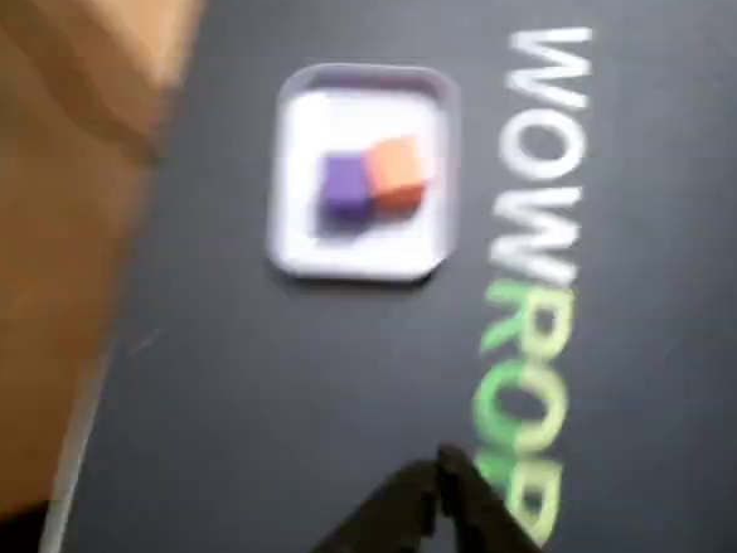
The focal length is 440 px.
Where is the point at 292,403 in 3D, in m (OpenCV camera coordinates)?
(-0.037, 0.062, 0.212)

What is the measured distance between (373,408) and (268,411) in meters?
0.050

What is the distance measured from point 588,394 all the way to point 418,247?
0.372 feet

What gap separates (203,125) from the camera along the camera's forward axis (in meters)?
0.247

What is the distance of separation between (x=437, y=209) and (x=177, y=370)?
0.515 ft

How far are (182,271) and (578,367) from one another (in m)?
0.208

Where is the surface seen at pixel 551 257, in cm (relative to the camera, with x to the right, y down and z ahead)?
(9.8, -1.0, 23.2)

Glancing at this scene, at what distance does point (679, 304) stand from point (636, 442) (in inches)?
3.02

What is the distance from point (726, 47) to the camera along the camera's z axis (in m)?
0.267

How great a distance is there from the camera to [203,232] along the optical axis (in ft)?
0.766

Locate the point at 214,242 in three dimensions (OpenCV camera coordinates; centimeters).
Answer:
(-8.1, -1.8, 23.2)

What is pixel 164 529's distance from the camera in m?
0.198

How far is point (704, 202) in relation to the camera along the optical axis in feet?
0.796

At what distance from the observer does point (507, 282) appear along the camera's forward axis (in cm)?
22.9

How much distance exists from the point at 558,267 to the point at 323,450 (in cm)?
15.3

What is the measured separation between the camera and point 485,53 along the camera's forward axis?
26.2cm

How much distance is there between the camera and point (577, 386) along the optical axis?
21.7 centimetres

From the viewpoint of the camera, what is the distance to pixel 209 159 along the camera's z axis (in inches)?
9.56
